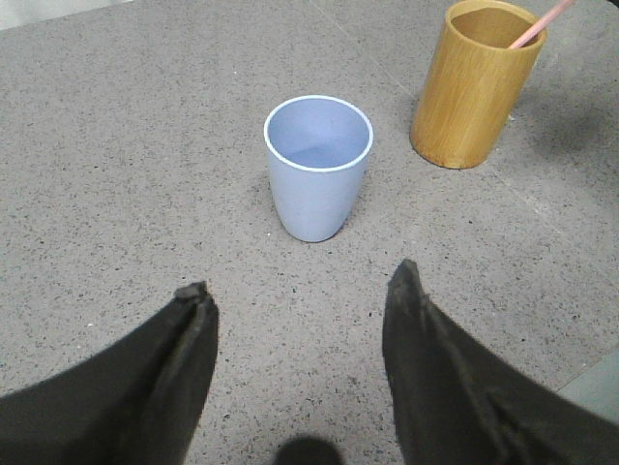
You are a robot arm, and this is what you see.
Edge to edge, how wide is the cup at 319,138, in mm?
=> That'd be about 71 mm.
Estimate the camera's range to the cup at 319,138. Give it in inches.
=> 15.2 in.
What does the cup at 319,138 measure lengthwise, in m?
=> About 0.115 m.
